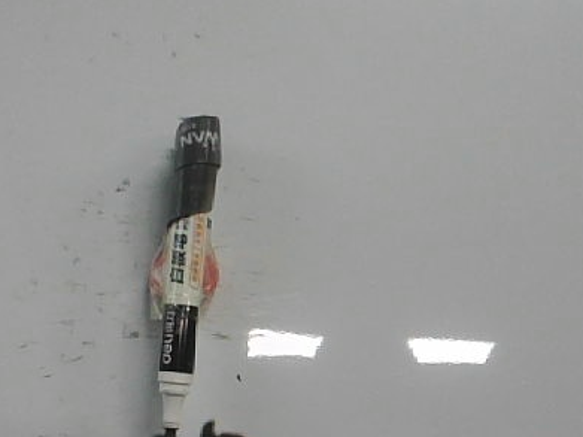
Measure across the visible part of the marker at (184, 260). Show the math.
Physical size ≈ 13.2 cm
Edges: (180, 423), (188, 119)
Size in the image = √((188 - 180)² + (423 - 119)²) = 304 px
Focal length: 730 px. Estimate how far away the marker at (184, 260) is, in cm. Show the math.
Depth = focal length · physical size / size in the image = 730 · 13.2 / 304 = 31.7 cm
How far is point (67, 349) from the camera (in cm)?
32.8
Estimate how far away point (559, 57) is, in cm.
35.1
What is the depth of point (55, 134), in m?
0.338
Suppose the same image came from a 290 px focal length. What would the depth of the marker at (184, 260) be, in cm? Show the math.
Depth = focal length · physical size / size in the image = 290 · 13.2 / 304 = 12.6 cm
